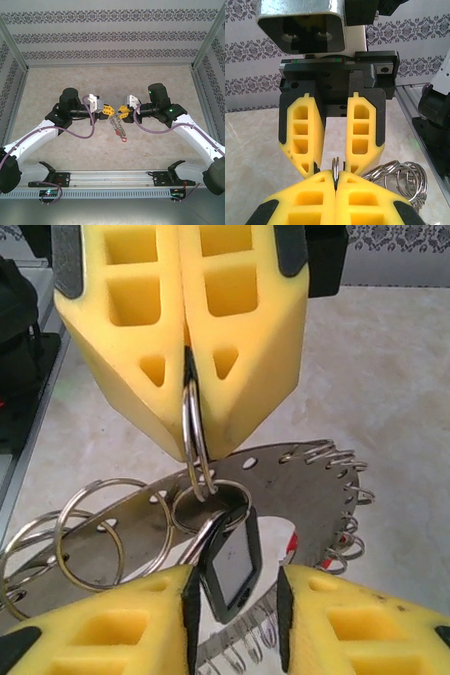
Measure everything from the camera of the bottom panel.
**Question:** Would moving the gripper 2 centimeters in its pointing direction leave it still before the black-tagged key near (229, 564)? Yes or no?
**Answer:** yes

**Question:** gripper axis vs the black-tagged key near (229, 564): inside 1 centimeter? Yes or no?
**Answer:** no

